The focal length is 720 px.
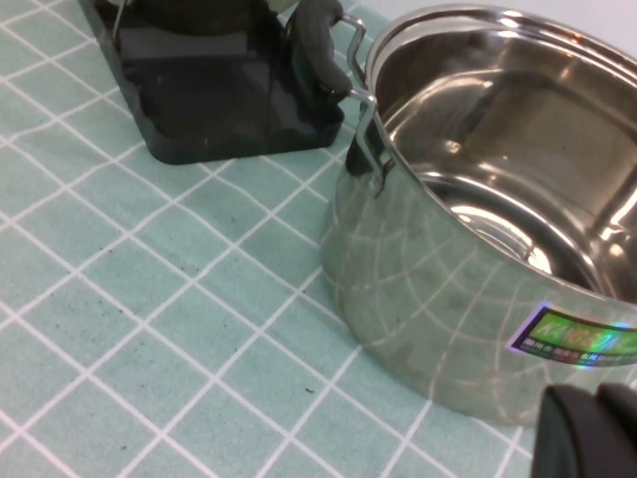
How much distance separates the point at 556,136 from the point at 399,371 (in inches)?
8.28

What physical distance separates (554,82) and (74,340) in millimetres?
334

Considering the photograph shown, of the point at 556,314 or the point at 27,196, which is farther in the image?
the point at 27,196

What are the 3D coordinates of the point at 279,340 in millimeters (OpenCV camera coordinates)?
(-21, 56, 396)

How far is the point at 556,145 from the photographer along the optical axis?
19.61 inches

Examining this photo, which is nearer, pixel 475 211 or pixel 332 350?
pixel 332 350

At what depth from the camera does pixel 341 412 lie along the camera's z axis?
376 mm

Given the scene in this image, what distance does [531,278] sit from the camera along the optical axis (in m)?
0.306

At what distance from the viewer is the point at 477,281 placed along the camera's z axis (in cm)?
32.3

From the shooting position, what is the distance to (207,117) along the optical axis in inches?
19.16

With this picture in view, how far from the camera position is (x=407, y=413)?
0.387 m

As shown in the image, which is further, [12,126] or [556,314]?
[12,126]

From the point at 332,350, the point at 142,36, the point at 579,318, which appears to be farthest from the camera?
the point at 142,36

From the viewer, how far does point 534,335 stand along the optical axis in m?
0.334

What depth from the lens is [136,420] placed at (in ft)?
1.124

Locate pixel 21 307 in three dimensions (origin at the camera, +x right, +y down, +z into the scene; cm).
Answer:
(-15.1, 3.5, 36.6)

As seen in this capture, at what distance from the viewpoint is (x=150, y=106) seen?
476 millimetres

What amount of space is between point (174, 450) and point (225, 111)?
0.807 feet

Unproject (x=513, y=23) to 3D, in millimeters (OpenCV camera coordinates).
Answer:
(120, -133, 450)

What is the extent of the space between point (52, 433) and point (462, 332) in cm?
19.6

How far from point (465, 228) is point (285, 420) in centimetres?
13.6

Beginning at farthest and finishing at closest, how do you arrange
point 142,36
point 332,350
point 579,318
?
1. point 142,36
2. point 332,350
3. point 579,318

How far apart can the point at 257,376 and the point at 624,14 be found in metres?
0.464
